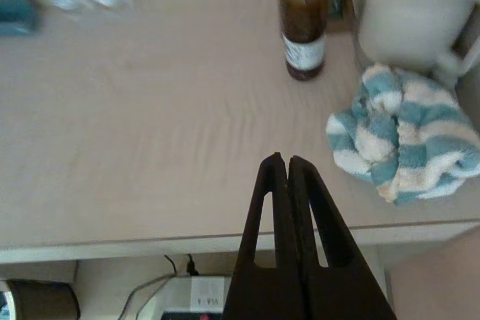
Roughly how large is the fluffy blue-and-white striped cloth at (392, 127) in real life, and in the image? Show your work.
Actual size ≈ 18.1 cm
Edges: (354, 98), (462, 183)
Apparent size = √((462 − 354)² + (183 − 98)²) = 137 px
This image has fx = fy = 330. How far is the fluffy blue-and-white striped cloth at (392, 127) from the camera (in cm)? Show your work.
Depth = focal length × actual size ÷ apparent size = 330 × 18.1 ÷ 137 = 43.6 cm
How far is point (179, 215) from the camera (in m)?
0.520
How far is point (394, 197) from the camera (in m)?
0.418
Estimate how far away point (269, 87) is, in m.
0.579
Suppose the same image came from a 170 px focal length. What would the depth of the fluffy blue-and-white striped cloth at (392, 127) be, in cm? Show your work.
Depth = focal length × actual size ÷ apparent size = 170 × 18.1 ÷ 137 = 22.5 cm
